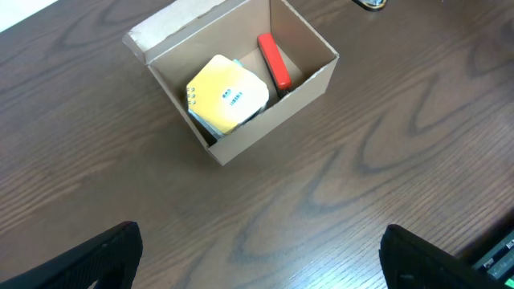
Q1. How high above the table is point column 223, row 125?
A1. approximately 9.2 centimetres

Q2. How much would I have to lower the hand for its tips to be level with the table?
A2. approximately 27.1 centimetres

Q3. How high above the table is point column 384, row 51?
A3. approximately 0.0 centimetres

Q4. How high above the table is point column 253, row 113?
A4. approximately 9.6 centimetres

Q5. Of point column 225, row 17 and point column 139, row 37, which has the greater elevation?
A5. point column 225, row 17

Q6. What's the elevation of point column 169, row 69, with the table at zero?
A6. approximately 6.8 centimetres

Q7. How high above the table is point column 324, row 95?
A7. approximately 0.0 centimetres

